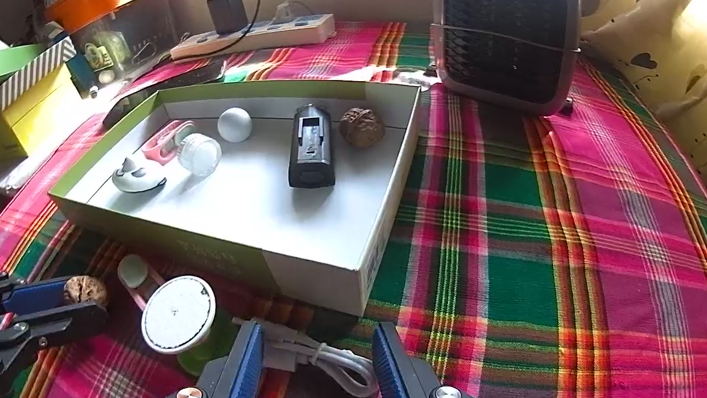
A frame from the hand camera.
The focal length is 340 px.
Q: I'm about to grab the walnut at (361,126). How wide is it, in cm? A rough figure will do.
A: 3
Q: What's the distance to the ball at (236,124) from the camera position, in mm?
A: 228
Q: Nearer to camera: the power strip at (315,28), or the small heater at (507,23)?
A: small heater
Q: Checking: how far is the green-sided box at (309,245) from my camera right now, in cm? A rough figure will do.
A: 17
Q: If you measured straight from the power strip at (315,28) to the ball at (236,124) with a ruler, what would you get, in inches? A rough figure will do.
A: 10
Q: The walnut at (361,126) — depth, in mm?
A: 195
